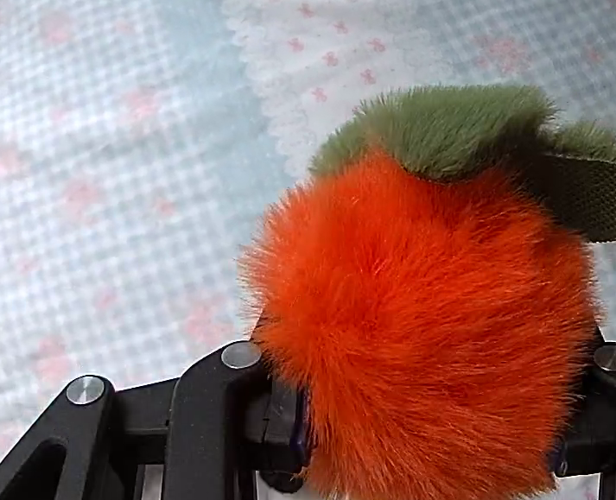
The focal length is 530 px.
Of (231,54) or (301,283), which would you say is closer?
(301,283)

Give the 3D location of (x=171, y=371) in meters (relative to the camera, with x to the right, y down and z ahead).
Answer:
(-0.120, 0.109, 0.447)

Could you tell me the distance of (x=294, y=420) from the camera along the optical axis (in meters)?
0.074

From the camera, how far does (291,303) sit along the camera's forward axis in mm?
78

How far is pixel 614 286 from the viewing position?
0.411 metres

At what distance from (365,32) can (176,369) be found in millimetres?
361

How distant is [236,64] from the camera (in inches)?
19.59

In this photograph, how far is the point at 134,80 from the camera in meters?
0.506

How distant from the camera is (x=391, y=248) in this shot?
0.234 feet

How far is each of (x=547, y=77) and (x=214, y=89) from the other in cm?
32.5

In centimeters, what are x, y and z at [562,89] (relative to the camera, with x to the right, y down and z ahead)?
(24.2, -14.9, 45.1)

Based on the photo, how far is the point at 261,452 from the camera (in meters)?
0.076

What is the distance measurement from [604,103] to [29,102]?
0.604 meters

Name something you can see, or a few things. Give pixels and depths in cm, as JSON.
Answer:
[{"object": "plush fruit", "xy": [421, 329], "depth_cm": 6.7}]

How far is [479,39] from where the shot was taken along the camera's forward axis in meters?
0.473

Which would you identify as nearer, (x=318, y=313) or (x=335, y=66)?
(x=318, y=313)

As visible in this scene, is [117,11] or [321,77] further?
[117,11]
